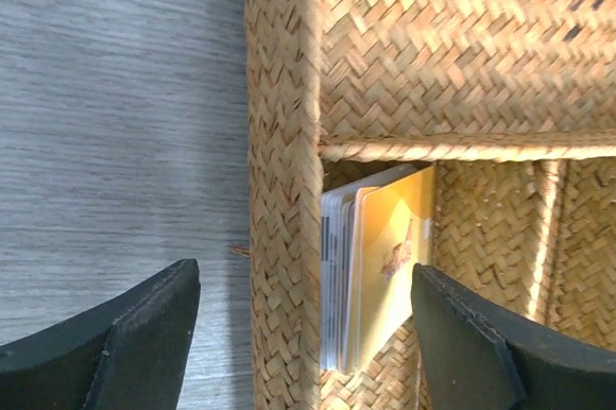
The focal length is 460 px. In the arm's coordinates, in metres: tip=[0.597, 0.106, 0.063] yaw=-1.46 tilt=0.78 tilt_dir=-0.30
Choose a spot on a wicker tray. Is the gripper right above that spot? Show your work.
Wicker tray: at (568, 66)
Going straight down, the gripper lands at: (301, 267)
Gap right in the image ~ 0.129 m
Gap up in the image ~ 0.072 m
Image right, in the arm's axes = (cos(yaw), sin(yaw)) = (cos(-1.46), sin(-1.46)) = (0.111, -0.994)
Image up, in the arm's axes = (-sin(yaw), cos(yaw)) = (0.994, 0.111)
Move = gap right * image right + gap up * image up = 0.129 * (0.111, -0.994) + 0.072 * (0.994, 0.111) = (0.086, -0.120) m
Goal = tip + move = (0.597, 0.106) + (0.086, -0.120) = (0.683, -0.014) m
Distance to move = sqrt(0.086**2 + (-0.120)**2) = 0.148 m
Lined up (within 0.02 m)? 0.148 >= 0.02, so no
